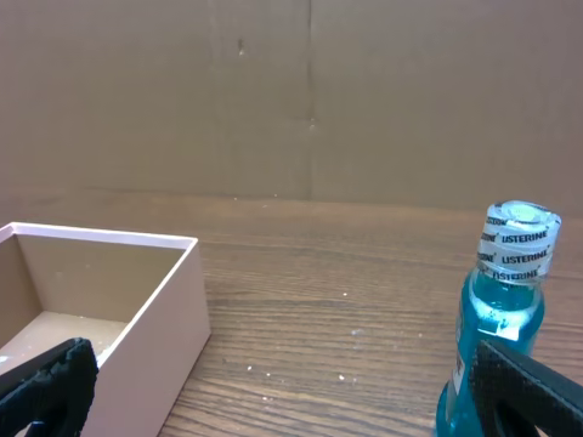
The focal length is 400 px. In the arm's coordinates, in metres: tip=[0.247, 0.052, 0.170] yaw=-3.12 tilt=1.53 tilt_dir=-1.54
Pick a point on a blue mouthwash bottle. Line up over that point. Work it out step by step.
Blue mouthwash bottle: pixel (499, 328)
Spot straight below the gripper: below the picture
Error right in the picture ≈ 0.102 m
Error up in the picture ≈ 0.073 m
Picture right, in the arm's axes = (cos(yaw), sin(yaw)) = (cos(-3.12), sin(-3.12)) = (-1.000, -0.022)
Picture up, in the arm's axes = (-sin(yaw), cos(yaw)) = (0.022, -1.000)
Move = error right · picture right + error up · picture up = 0.102 · (-1.000, -0.022) + 0.073 · (0.022, -1.000) = (-0.100, -0.075) m
Goal = tip + move = (0.247, 0.052) + (-0.100, -0.075) = (0.147, -0.023) m
Distance to move = √((-0.100)² + (-0.075)²) = 0.125 m
Lined up already (within 0.02 m)? 0.125 ≥ 0.02, so no
